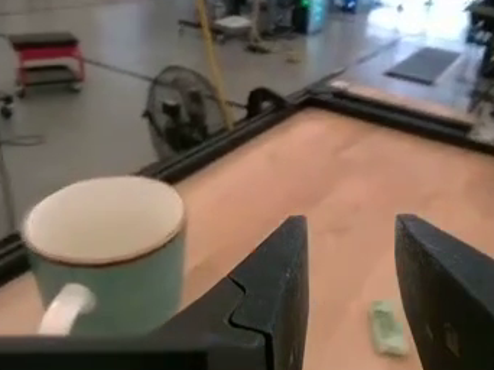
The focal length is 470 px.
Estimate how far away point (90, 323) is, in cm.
26.7
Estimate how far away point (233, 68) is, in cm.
388.1
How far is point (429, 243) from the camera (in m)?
0.088
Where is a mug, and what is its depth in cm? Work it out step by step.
Position in the image: (104, 230)
Edge pixels: (31, 256), (182, 256)
Size in the image = 182 - 31 = 151 px
Real size ~ 8.3 cm
Distance = focal length * real size / size in the image = 470 * 8.3 / 151 = 25.8 cm
